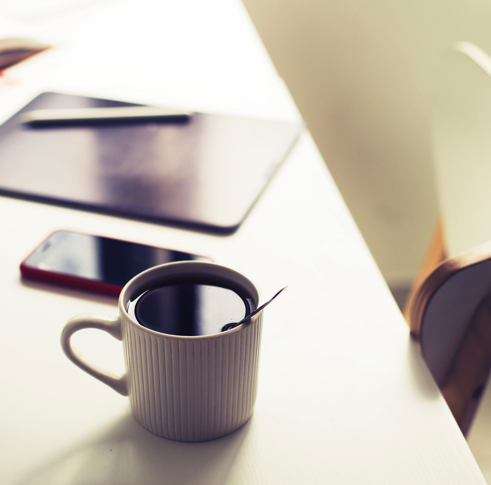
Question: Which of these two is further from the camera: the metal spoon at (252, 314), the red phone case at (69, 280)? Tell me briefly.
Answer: Farther: the red phone case

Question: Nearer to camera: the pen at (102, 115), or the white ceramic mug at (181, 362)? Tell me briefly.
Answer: Should be the white ceramic mug.

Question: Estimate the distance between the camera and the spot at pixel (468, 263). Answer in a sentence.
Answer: Its depth is about 528 mm.

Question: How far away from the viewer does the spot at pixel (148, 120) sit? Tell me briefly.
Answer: Approximately 819 mm.

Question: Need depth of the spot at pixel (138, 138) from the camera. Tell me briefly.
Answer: Approximately 773 mm.

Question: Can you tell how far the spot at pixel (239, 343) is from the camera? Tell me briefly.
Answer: Looks like 425 mm.

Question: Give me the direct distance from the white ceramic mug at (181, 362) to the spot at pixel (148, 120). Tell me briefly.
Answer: Somewhere around 450 mm.

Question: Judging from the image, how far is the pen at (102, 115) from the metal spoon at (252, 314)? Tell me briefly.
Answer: Estimated: 453 mm.

